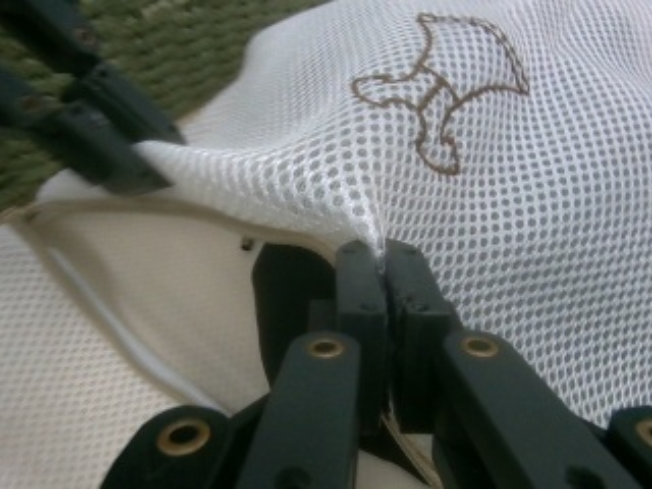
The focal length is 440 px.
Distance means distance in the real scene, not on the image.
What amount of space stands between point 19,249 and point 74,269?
28 millimetres

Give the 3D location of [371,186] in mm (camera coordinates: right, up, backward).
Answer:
(12, 15, -112)

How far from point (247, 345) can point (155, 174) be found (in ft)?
0.307

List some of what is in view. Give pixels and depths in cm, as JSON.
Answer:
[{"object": "white drawstring", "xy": [147, 359], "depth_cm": 20.0}, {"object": "brown stitched emblem", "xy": [439, 86], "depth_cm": 13.4}]

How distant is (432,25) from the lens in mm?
152

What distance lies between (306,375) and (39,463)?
16.8cm

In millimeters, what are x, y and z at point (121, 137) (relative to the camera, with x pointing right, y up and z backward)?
(-69, 36, -149)

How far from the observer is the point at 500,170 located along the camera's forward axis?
129mm

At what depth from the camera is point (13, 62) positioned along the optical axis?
0.692 feet

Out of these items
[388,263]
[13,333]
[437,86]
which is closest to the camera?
[388,263]

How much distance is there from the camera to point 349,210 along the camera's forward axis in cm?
10.7

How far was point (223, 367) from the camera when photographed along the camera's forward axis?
201 mm

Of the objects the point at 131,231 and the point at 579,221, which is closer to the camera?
the point at 579,221

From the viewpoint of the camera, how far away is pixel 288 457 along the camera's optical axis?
5.0 cm

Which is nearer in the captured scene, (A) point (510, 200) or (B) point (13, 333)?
(A) point (510, 200)

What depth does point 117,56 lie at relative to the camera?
243 mm

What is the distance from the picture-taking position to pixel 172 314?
213mm

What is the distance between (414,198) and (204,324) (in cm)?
13.3
